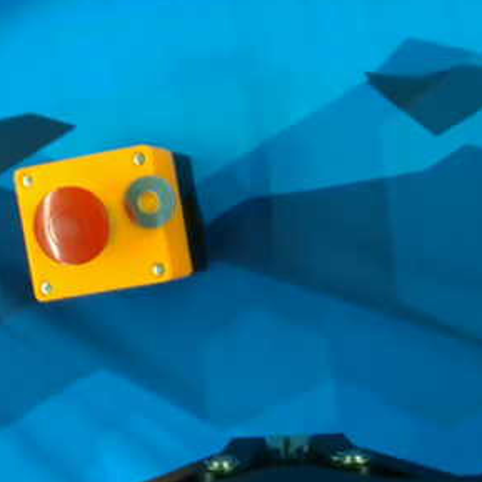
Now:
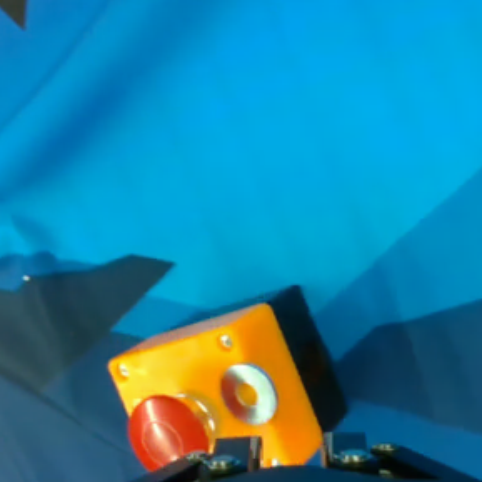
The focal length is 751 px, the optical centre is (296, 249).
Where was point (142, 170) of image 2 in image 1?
[70, 42]
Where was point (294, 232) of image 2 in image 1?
[197, 115]
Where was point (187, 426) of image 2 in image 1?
[91, 214]
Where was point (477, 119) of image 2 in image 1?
[362, 49]
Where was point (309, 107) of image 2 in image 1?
[235, 16]
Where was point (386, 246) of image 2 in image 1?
[272, 136]
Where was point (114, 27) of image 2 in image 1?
out of view
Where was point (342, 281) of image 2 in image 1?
[229, 160]
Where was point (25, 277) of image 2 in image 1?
out of view
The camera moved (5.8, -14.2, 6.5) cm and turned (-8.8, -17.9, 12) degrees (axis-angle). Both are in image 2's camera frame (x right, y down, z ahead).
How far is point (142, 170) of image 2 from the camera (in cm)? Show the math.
In image 1: (70, 42)
Lens distortion: small
With the camera's turn undone = (70, 42) rotated by (8.8, 17.9, -12) degrees = (255, -46)
Parallax in y = -46 − 170 = -216 px
Pixels from centre = -46 − 249 = -295 px
Depth = (focal length × move down − pixels from centre × move ahead) / parallax = (751 × (-14.2) − (-295) × 6.5) / (-216) = (-10664.2 − (-1917.5)) / (-216) = -8746.7 / (-216) = 40.5 cm
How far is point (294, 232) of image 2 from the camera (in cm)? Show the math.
In image 1: (197, 115)
Lens distortion: small
With the camera's turn undone = (197, 115) rotated by (8.8, 17.9, -12) degrees = (393, -9)
Parallax in y = -9 − 232 = -241 px
Pixels from centre = -9 − 249 = -258 px
Depth = (focal length × move down − pixels from centre × move ahead) / parallax = (751 × (-14.2) − (-258) × 6.5) / (-241) = (-10664.2 − (-1677)) / (-241) = -8987.2 / (-241) = 37.3 cm
